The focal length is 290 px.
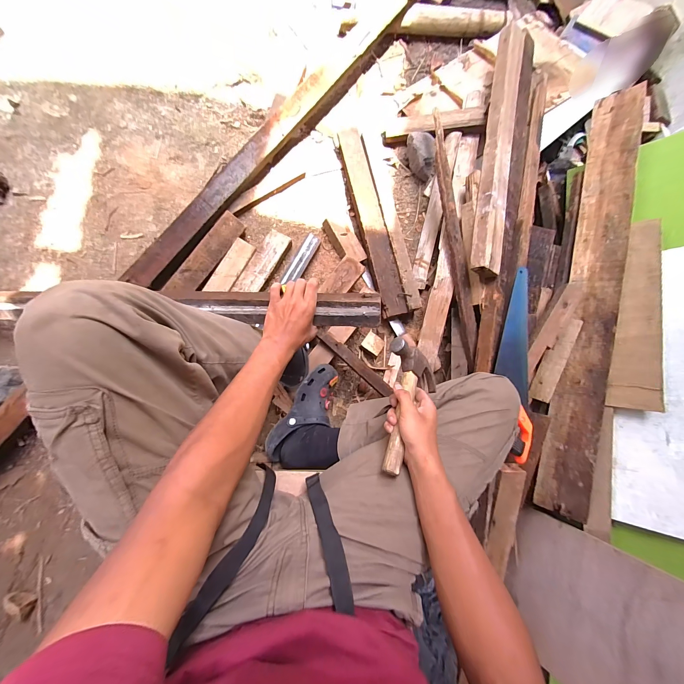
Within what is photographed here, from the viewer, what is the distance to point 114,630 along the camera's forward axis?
0.179 metres

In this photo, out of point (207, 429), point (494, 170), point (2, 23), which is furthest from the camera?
point (2, 23)

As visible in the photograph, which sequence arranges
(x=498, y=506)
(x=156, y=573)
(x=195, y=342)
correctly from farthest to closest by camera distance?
(x=498, y=506)
(x=195, y=342)
(x=156, y=573)

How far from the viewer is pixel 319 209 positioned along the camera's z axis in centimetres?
85.1

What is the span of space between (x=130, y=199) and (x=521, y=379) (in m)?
1.084

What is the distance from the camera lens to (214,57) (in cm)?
90.1

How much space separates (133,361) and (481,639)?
0.474m

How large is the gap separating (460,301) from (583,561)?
0.622 m

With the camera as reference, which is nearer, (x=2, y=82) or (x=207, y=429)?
(x=207, y=429)

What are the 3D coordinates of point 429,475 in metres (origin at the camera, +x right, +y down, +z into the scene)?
(0.123, 0.187, 0.409)

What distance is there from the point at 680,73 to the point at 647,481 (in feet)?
3.960

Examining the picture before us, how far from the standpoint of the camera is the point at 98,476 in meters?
0.272

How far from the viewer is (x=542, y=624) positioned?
68.1 cm

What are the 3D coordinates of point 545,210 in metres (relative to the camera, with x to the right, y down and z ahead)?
(0.588, -0.381, 0.845)

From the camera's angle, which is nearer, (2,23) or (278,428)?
(278,428)

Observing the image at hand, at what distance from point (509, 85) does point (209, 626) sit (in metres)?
1.222

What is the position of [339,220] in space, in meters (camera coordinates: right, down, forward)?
(-0.006, -0.355, 0.854)

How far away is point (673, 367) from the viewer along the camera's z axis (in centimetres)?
61.6

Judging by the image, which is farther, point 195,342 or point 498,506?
point 498,506

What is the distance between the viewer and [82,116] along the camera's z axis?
80.0 cm

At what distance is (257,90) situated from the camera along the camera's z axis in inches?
35.09

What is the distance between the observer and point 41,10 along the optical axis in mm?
845

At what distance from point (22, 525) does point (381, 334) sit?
0.990 meters
